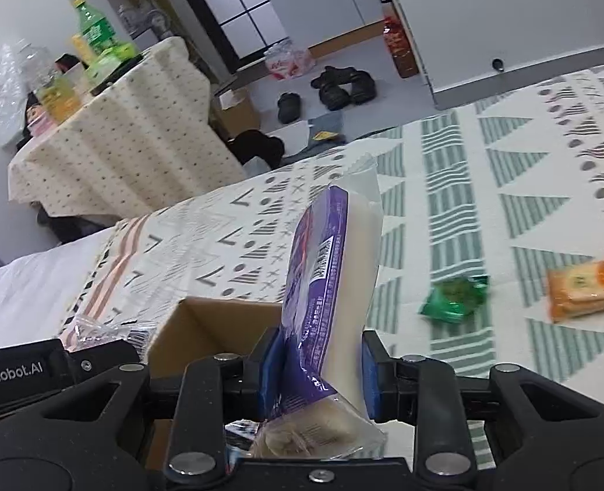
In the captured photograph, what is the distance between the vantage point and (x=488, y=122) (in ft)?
1.699

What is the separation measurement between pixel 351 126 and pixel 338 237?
1.664 metres

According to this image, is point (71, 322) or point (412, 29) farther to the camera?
point (412, 29)

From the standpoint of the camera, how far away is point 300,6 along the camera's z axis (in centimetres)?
241.2

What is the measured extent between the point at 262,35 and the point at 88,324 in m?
2.975

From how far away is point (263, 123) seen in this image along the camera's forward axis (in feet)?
7.193

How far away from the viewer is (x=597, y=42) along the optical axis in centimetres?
118.4

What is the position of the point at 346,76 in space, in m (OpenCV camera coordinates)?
(0.206, -0.793, 1.922)

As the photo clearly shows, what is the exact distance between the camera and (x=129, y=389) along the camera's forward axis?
8.1 cm

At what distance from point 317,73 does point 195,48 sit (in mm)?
1347

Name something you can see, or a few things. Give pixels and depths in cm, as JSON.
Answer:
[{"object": "box", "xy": [216, 322], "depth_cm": 37.5}, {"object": "patterned cloth", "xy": [571, 175], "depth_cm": 38.4}, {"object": "green snack", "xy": [455, 295], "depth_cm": 33.0}, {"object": "long purple-and-white packet", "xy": [332, 269], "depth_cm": 13.6}]

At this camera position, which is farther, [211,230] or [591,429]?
[211,230]

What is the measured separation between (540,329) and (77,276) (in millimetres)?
820

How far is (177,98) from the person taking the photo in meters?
0.947

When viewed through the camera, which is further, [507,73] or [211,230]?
[507,73]

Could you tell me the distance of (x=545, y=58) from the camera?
1.299 m

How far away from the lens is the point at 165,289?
614 mm

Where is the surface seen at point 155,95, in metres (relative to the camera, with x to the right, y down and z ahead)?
(-0.336, -0.339, 0.911)
